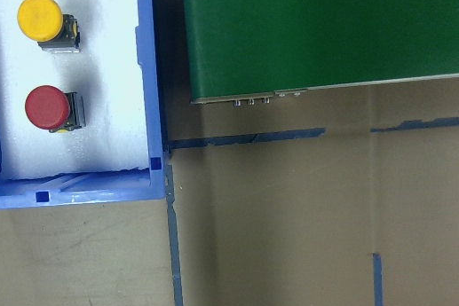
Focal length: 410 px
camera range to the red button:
0.36 m.
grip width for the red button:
0.04 m.
